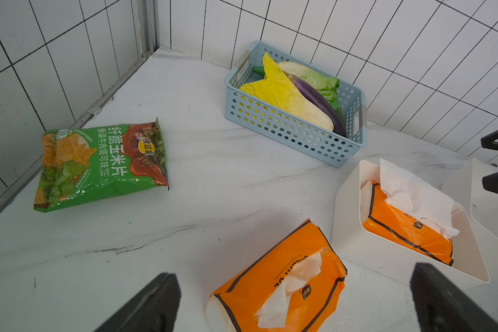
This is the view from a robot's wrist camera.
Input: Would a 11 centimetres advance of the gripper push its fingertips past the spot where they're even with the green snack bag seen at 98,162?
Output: No.
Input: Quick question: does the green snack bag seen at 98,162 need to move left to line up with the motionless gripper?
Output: No.
